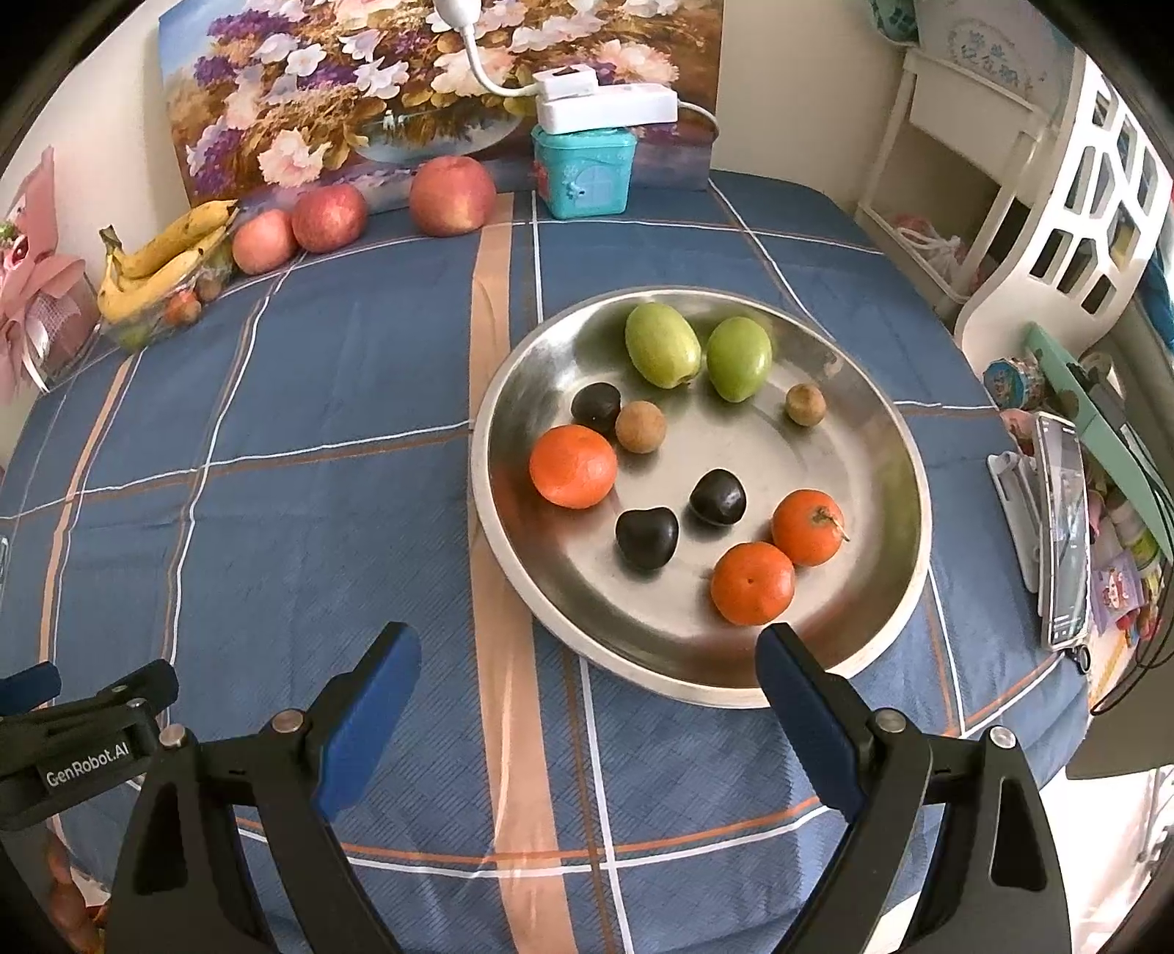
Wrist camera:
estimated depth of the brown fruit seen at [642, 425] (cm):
21.7
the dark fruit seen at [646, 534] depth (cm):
18.8
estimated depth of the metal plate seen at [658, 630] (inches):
7.3
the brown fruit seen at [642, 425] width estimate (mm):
25
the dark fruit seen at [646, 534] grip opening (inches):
1.0
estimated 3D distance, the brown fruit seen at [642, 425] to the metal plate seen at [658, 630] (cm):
9.7
